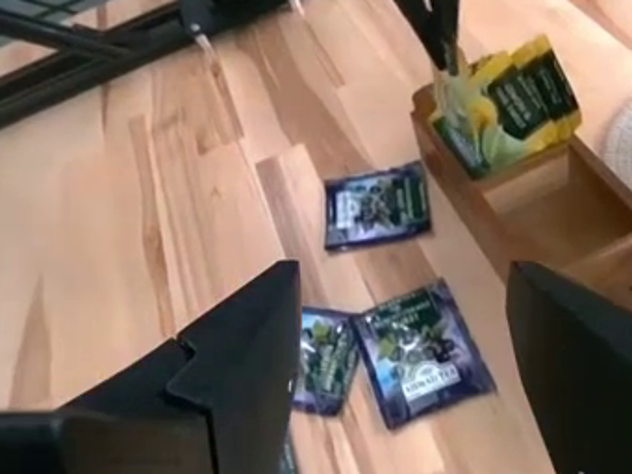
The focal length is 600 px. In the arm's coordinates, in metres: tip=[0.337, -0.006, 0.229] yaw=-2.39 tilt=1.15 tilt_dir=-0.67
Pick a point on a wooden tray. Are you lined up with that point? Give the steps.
Wooden tray: at (625, 263)
Spot straight below the gripper: below the picture
Error right in the picture ≈ 0.075 m
Error up in the picture ≈ 0.131 m
Picture right, in the arm's axes = (cos(yaw), sin(yaw)) = (cos(-2.39), sin(-2.39)) = (-0.731, -0.683)
Picture up, in the arm's axes = (-sin(yaw), cos(yaw)) = (0.683, -0.731)
Move = error right × picture right + error up × picture up = 0.075 × (-0.731, -0.683) + 0.131 × (0.683, -0.731) = (0.035, -0.147) m
Goal = tip + move = (0.337, -0.006) + (0.035, -0.147) = (0.372, -0.153) m
Distance to move = √(0.035² + (-0.147)²) = 0.151 m
Lined up (within 0.02 m)? 0.151 ≥ 0.02, so no
